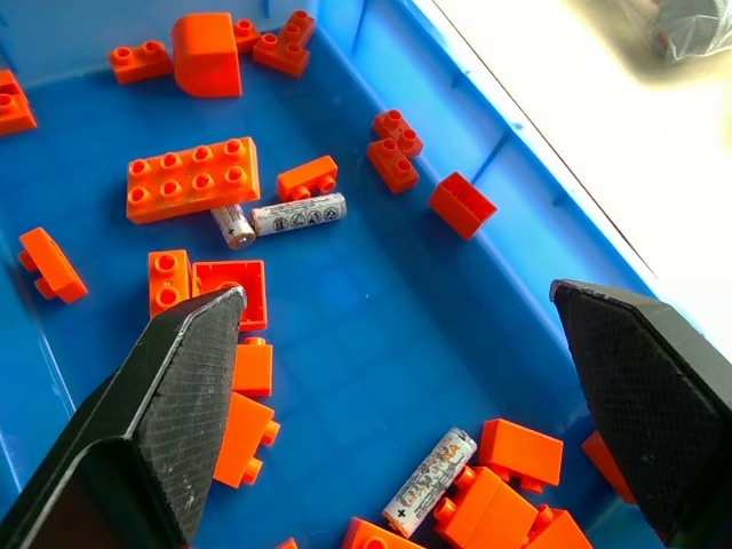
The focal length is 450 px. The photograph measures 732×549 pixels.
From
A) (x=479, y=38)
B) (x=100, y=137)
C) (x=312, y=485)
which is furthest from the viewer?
(x=479, y=38)

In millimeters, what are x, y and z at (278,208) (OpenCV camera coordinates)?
(-39, -31, 214)

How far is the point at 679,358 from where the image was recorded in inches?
2.49

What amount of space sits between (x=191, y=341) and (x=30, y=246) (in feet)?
0.512

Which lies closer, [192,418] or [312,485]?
[192,418]

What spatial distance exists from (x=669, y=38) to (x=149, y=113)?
1.242ft

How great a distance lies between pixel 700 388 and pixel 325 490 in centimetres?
14.5

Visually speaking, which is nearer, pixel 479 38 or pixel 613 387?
pixel 613 387

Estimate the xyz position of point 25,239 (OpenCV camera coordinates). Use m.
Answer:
(-0.137, -0.014, 0.183)

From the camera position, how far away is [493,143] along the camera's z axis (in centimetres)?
21.2

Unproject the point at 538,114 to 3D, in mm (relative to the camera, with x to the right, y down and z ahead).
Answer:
(115, -103, 291)

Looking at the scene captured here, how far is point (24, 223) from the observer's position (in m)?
0.199

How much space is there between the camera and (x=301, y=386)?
7.46 inches

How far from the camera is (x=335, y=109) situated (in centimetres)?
26.0

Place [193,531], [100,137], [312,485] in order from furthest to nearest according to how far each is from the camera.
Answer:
[100,137] → [312,485] → [193,531]

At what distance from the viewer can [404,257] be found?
227 mm

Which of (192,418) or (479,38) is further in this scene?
(479,38)

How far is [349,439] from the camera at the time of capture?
7.23 inches

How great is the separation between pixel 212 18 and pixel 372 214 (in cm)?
13.4

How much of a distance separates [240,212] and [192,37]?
10.0cm

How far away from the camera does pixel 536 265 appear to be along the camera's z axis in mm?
221

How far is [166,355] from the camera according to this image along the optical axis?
0.066 metres

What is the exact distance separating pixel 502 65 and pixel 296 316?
22.8cm
